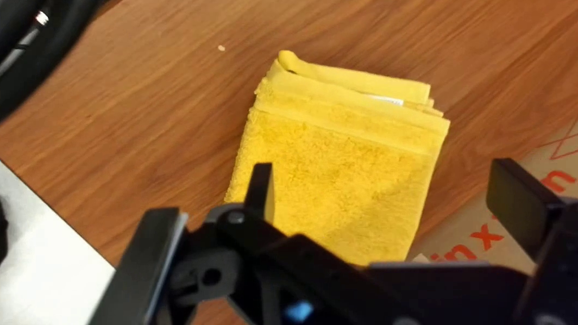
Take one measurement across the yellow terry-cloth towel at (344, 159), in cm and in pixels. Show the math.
True size ≈ 17.8 cm
Edges: (244, 128), (429, 186)
Size in pixels = √((429 − 244)² + (186 − 128)²) = 194 px
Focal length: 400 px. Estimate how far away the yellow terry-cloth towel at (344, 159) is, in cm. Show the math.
Depth = focal length × true size ÷ size in pixels = 400 × 17.8 ÷ 194 = 36.7 cm
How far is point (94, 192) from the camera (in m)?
0.33
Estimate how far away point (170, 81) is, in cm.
32.8
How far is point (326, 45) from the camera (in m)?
0.35
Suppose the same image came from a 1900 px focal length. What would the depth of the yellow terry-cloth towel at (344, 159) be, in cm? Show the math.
Depth = focal length × true size ÷ size in pixels = 1900 × 17.8 ÷ 194 = 174.3 cm
